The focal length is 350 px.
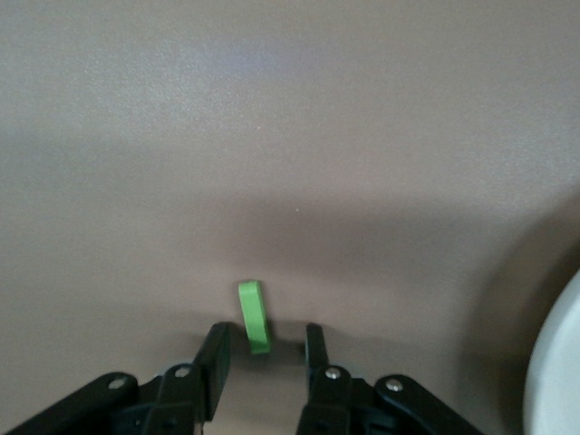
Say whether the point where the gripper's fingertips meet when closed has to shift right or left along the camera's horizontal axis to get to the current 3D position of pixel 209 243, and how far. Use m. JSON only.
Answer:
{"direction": "left", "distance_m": 0.025}

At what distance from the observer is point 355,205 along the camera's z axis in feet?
0.492

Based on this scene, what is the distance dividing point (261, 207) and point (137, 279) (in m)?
0.065

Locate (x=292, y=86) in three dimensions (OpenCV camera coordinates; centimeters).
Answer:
(0.0, -5.4, 14.4)

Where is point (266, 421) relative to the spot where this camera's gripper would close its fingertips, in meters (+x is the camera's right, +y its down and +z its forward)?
(-0.001, 0.037, 0.001)

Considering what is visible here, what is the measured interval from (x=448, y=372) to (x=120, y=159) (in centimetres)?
17.4

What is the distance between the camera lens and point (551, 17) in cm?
13.8

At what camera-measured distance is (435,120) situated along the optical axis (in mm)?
144

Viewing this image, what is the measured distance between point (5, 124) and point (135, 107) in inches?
2.23

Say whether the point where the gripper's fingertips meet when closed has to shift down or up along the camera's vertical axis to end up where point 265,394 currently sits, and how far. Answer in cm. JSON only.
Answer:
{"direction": "down", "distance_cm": 2.2}

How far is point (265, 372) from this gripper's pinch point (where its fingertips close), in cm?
1.1

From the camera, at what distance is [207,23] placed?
14.1cm

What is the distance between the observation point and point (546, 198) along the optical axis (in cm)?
14.8

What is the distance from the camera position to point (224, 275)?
155 millimetres

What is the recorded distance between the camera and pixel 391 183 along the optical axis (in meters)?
0.148

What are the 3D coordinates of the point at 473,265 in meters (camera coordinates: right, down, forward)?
(0.079, 0.021, 0.152)

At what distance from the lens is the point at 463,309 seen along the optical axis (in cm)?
15.5

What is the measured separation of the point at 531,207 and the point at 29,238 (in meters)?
0.220

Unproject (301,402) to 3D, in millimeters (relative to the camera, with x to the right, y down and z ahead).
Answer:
(4, 86, 163)

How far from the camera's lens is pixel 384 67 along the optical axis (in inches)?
5.59

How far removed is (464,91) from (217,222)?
0.117 meters

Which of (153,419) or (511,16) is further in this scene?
(511,16)

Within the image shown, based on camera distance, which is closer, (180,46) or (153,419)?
(153,419)
